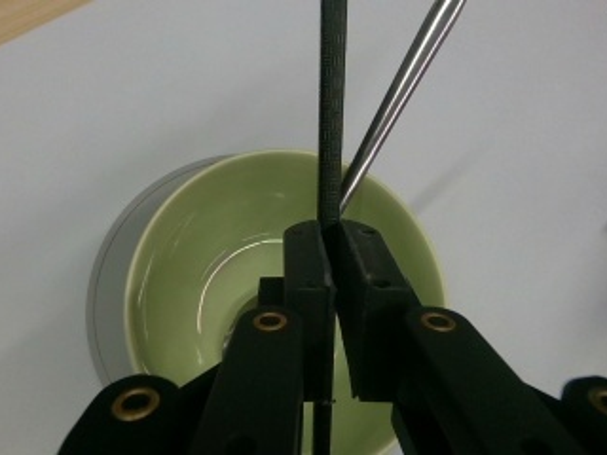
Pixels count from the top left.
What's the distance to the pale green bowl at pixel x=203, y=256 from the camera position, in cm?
It's 19.0 cm away.
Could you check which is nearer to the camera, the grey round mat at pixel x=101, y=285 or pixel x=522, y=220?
The grey round mat at pixel x=101, y=285.
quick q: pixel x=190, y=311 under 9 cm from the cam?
No.
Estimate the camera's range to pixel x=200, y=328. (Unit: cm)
That's 19.2 cm.
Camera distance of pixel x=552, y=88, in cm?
About 30.9 cm from the camera.
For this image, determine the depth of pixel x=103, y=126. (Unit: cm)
I'd say 22.3 cm.
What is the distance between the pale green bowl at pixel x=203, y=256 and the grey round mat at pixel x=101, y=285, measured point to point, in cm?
Just about 5.5 cm.
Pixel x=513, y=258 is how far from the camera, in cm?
About 26.1 cm from the camera.
